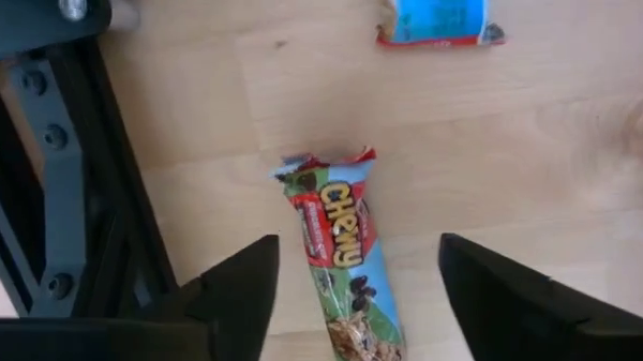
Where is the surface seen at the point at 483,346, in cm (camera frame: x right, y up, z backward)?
(3.7, -3.8, -7.8)

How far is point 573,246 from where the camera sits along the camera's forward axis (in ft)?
0.52

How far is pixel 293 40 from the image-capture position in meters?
0.14

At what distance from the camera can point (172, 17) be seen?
13.9 cm

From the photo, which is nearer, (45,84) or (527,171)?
(45,84)

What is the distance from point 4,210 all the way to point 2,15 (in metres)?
0.08

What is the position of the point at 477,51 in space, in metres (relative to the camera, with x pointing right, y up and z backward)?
(0.060, 0.049, -0.135)

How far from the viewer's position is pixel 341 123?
0.15 metres

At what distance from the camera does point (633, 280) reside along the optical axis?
0.524ft

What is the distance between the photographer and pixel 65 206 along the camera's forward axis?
0.418 feet

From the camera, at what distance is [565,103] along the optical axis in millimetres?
138

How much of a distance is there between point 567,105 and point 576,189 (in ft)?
0.12

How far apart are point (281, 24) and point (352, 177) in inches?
2.63

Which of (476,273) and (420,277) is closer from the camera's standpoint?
(476,273)

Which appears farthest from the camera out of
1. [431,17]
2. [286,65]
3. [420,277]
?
[420,277]

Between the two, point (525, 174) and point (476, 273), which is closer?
point (476, 273)

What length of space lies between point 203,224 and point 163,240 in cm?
2.3

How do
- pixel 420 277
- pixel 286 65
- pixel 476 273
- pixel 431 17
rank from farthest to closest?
1. pixel 420 277
2. pixel 286 65
3. pixel 431 17
4. pixel 476 273

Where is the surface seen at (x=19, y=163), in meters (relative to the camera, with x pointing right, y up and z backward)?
(-0.133, 0.008, -0.149)

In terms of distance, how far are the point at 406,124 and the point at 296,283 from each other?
9.4 cm

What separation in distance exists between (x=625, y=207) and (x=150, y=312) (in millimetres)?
184

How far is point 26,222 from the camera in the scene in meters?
0.15

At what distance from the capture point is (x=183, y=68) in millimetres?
145
